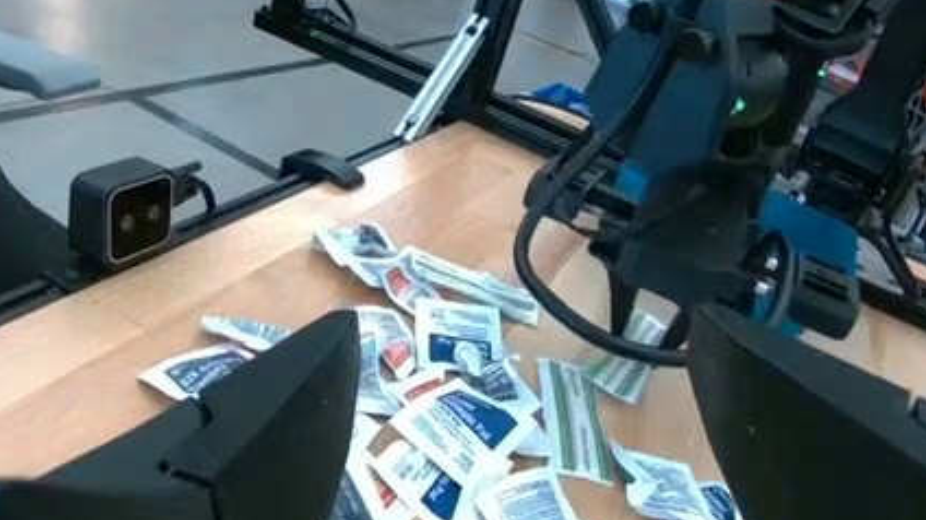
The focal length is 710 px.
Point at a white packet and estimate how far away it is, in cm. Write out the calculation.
Position in the image: (457, 424)
Edges: (413, 402), (508, 458)
Span in the image = √((508 - 413)² + (458 - 402)²) = 110 px
Actual span ≈ 5.2 cm
Distance from the camera = focal length × actual span / span in the image = 710 × 5.2 / 110 = 33.6 cm
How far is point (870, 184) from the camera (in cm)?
59.0
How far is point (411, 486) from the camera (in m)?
0.306
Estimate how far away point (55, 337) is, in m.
0.329
